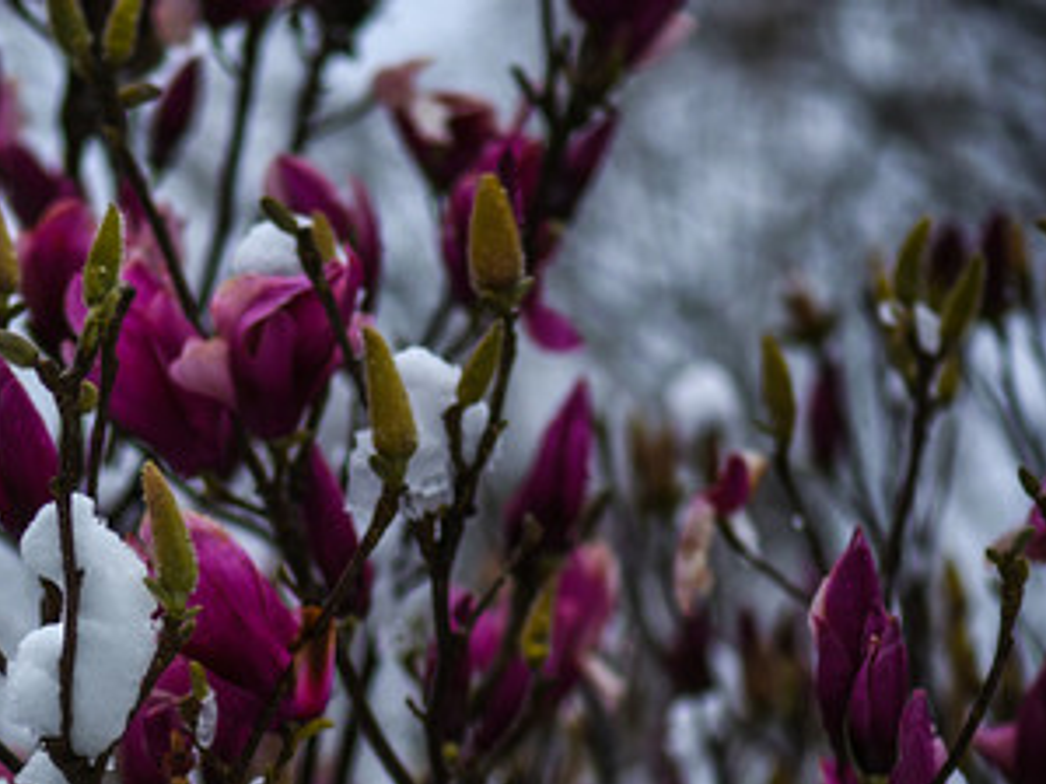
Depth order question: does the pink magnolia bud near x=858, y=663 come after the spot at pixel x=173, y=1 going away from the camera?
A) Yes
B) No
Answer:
B) No
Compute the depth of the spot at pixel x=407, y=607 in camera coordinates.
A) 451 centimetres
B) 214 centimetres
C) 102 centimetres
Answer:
C) 102 centimetres
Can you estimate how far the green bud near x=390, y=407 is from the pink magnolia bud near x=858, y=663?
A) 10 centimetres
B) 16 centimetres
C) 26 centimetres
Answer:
B) 16 centimetres
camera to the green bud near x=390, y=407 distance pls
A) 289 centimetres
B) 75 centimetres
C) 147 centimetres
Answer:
B) 75 centimetres
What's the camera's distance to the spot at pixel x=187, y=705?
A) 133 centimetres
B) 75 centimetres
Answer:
B) 75 centimetres
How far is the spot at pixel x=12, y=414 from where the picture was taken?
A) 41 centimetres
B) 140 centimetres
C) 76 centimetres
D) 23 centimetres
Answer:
C) 76 centimetres
